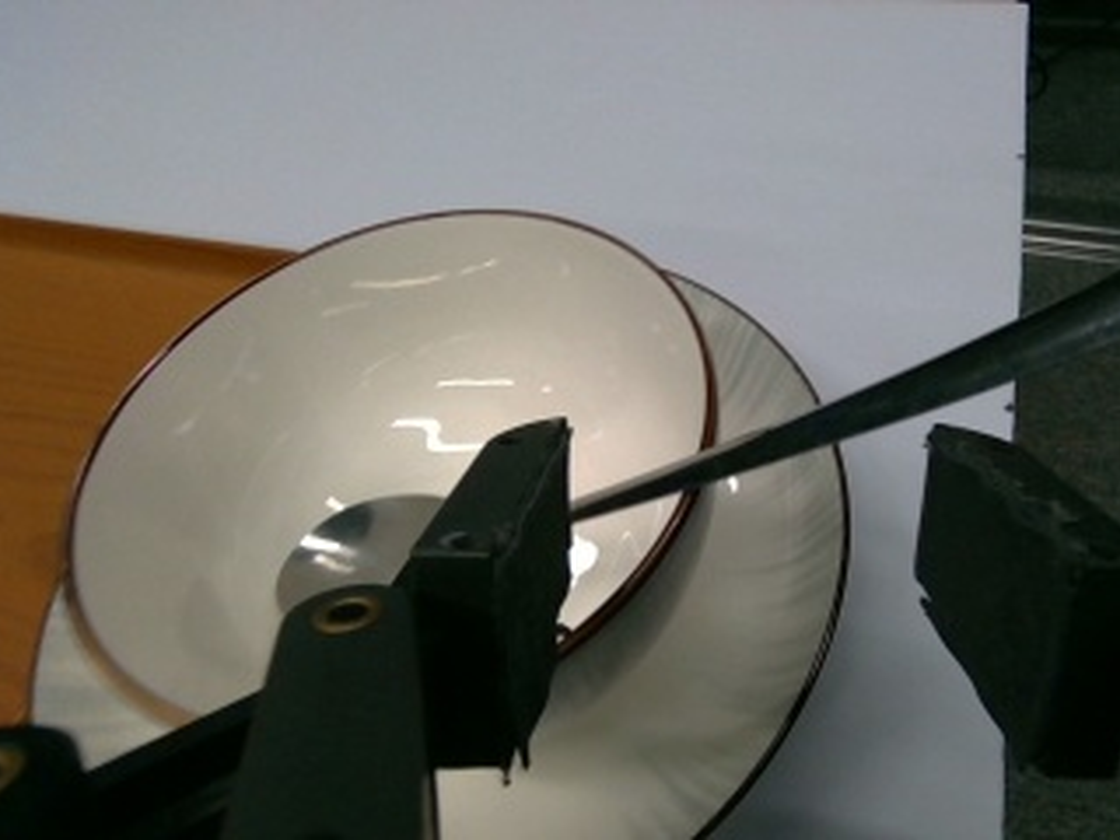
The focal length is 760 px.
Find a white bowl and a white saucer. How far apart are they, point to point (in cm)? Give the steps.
White bowl: at (456, 323), depth ≈ 17.7 cm
White saucer: at (680, 691), depth ≈ 16.4 cm
Difference in the image plane ≈ 9.6 cm
Depth difference = 17.7 - 16.4 = 1.3 cm
Distance = √(difference in the image plane² + depth difference²) = √(9.6² + 1.3²) = 9.7 cm
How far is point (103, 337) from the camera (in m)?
0.268
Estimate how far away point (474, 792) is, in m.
0.153
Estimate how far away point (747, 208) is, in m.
0.280
